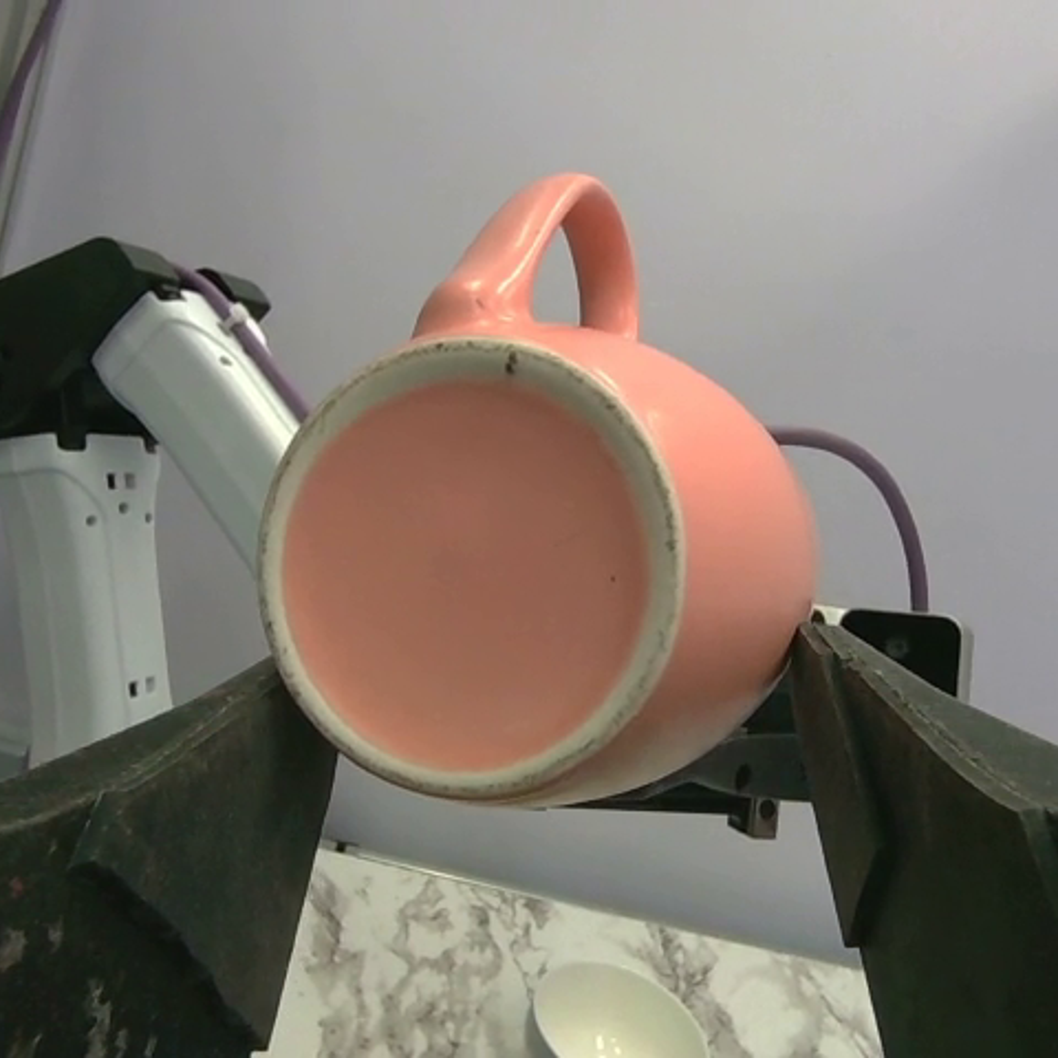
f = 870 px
shallower of the white bowl and the mug: the mug
the mug_width: 73mm
